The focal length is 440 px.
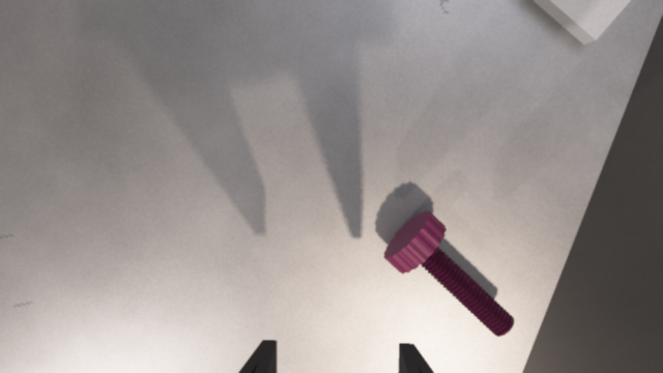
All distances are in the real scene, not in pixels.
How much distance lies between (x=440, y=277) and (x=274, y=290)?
5.3 centimetres

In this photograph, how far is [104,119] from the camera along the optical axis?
139 millimetres

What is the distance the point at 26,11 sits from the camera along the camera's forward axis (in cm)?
13.6

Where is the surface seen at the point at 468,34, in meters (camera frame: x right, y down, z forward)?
(0.041, -0.045, 0.132)

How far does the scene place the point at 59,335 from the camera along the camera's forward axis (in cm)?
14.9

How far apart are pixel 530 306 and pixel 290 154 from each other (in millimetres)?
91

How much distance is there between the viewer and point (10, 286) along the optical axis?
147 mm

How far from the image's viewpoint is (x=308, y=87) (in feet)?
0.444

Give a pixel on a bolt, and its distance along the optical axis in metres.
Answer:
(421, 246), 0.121 metres

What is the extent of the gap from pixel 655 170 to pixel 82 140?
0.584 ft

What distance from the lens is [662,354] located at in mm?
141

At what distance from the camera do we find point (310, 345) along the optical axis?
0.146m

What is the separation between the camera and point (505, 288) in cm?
14.1

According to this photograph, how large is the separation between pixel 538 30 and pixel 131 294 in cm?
15.2

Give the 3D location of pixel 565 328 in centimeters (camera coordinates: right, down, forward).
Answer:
(7.5, 4.6, 14.1)
